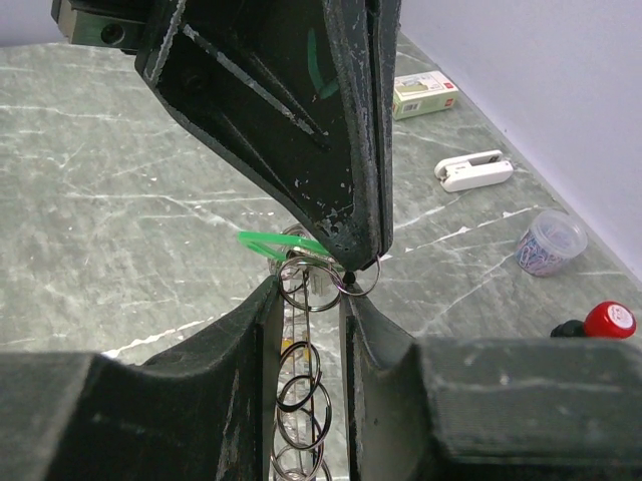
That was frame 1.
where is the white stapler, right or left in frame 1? Right
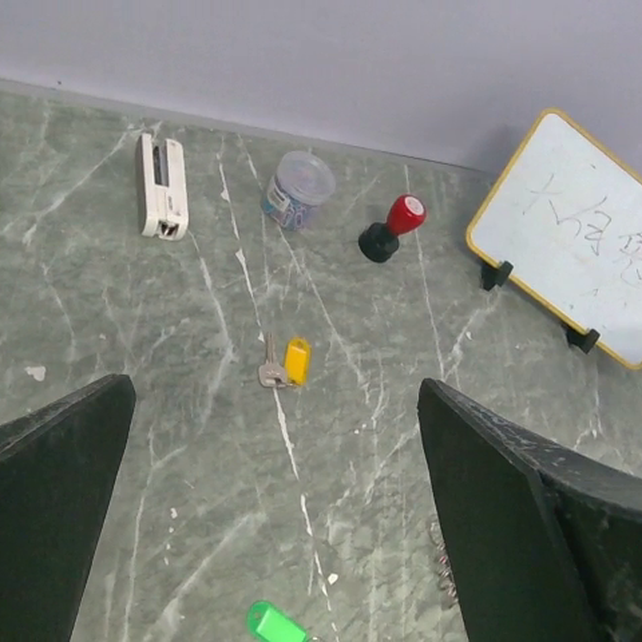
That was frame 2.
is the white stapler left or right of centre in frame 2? Left
